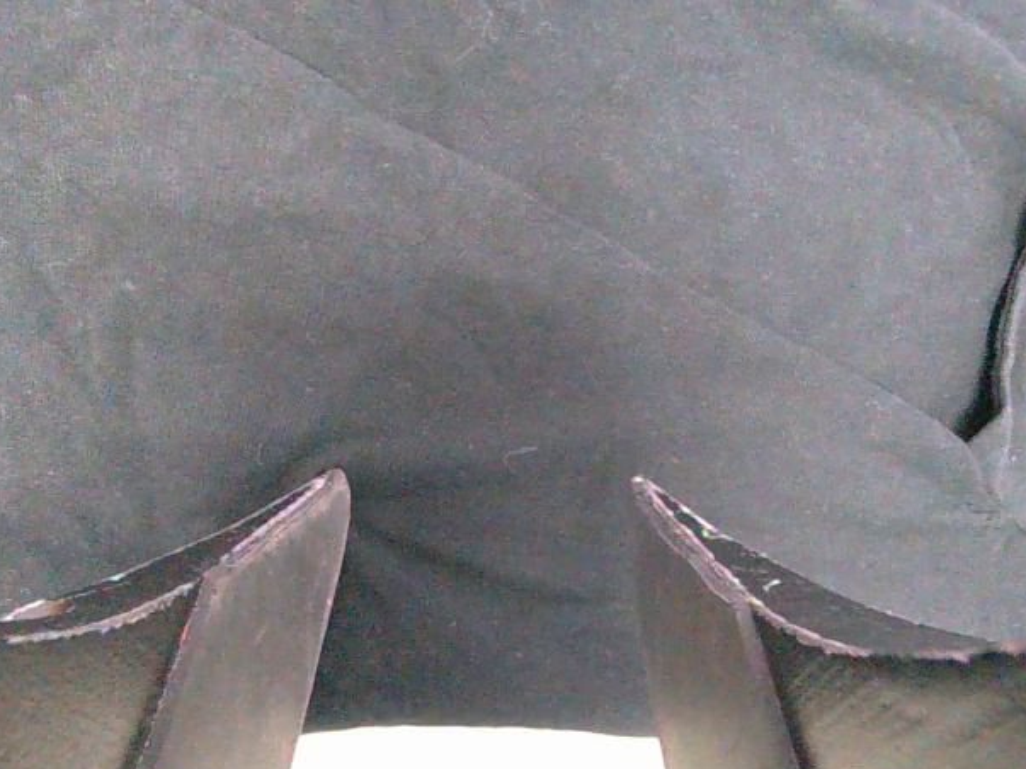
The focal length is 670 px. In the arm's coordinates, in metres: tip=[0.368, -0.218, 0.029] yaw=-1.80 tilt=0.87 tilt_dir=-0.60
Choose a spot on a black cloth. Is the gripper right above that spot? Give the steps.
Black cloth: pixel (494, 259)
Spot straight below the gripper: (458, 479)
Offset right in the picture: about 0.008 m
Offset up in the picture: about 0.053 m
Picture right, in the arm's axes = (cos(yaw), sin(yaw)) = (cos(-1.80), sin(-1.80)) = (-0.227, -0.974)
Picture up, in the arm's axes = (-sin(yaw), cos(yaw)) = (0.974, -0.227)
Move = offset right * picture right + offset up * picture up = 0.008 * (-0.227, -0.974) + 0.053 * (0.974, -0.227) = (0.050, -0.020) m
Target = tip + move = (0.368, -0.218) + (0.050, -0.020) = (0.418, -0.238) m
Length of the move = sqrt(0.050^2 + (-0.020)^2) = 0.054 m
Lined up (within 0.02 m)? 0.054 >= 0.02, so no
